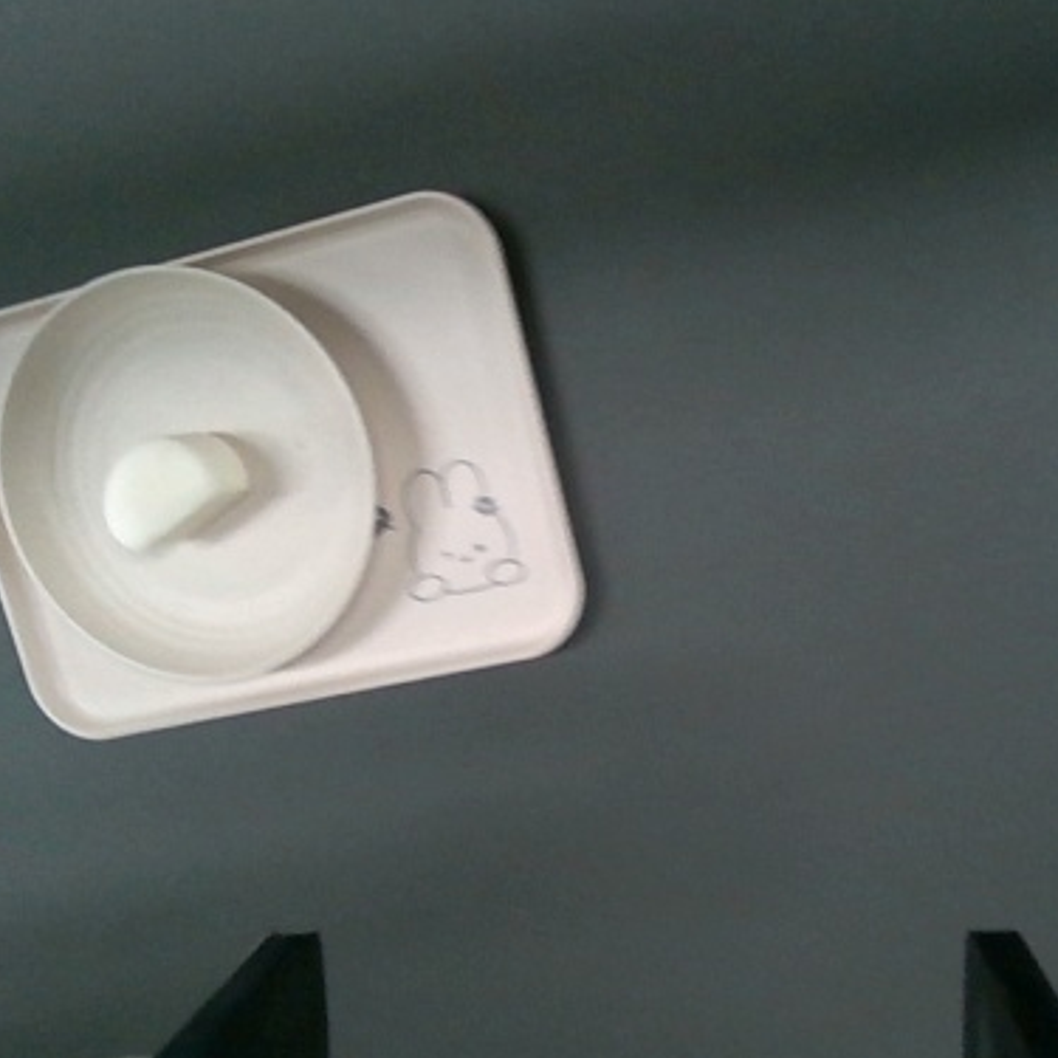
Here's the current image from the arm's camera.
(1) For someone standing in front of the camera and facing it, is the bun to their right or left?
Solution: Right
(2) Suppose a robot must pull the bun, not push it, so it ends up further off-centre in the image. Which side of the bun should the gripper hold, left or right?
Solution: Left
